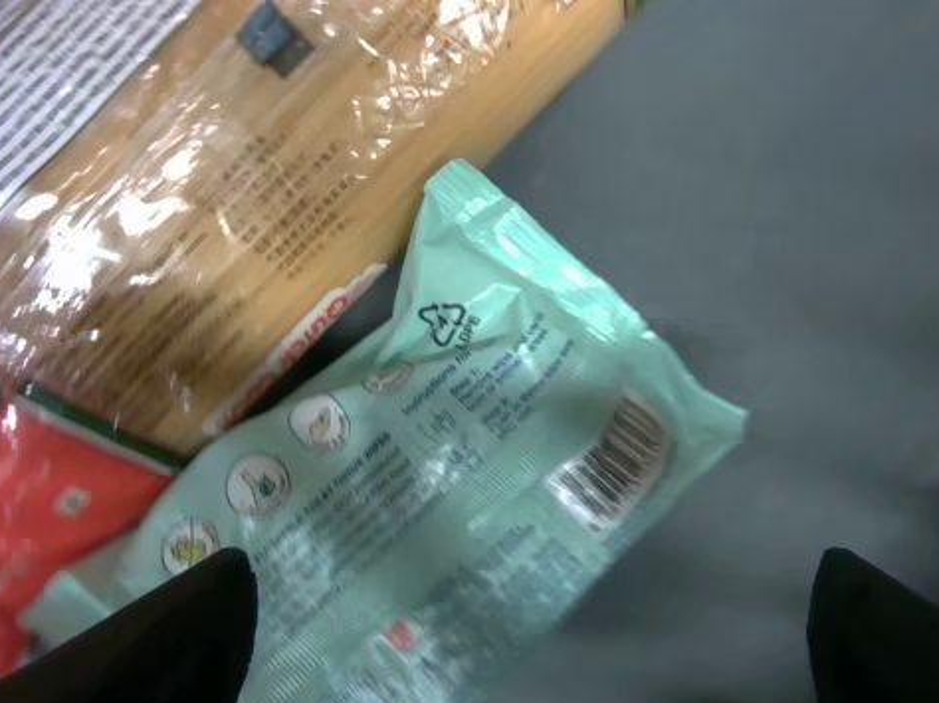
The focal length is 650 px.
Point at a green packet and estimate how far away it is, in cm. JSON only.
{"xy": [446, 484], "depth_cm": 12.9}
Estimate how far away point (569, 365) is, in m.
0.128
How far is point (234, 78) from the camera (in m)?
0.108
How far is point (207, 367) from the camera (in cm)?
12.6
